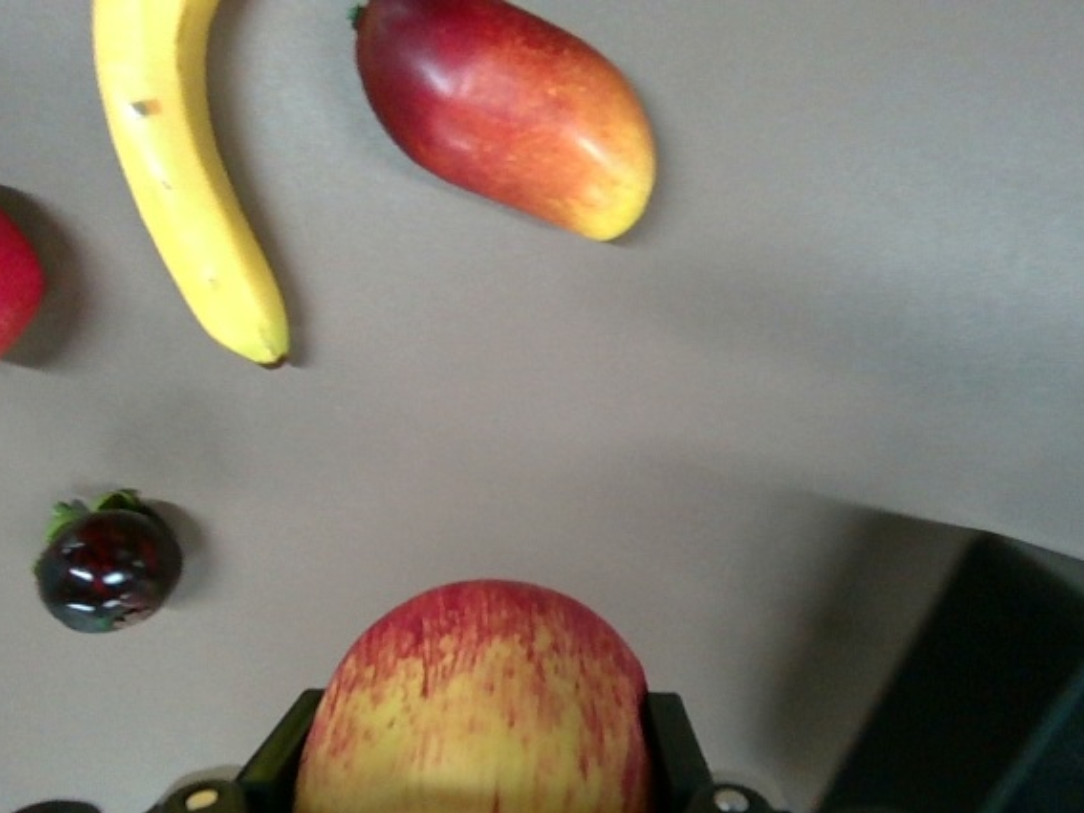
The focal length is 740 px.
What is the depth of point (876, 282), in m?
0.316
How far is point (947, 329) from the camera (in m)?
0.321
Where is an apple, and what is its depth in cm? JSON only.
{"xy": [475, 747], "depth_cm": 11.4}
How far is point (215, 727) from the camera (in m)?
0.418
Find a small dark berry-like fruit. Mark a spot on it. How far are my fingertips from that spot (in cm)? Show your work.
Where the fingertips would meet: pixel (489, 747), depth ~ 16.4 cm
Small dark berry-like fruit: pixel (106, 567), depth ~ 33.4 cm
Forward = object depth - fingertip depth = 33.4 - 16.4 = 17.0 cm
Right of the fingertips ~ -18.5 cm
Down from the fingertips ~ -1.7 cm
Straight-line distance = sqrt(forward**2 + right**2 + down**2) = sqrt(17.0**2 + (-18.5)**2 + (-1.7)**2) = 25.2 cm
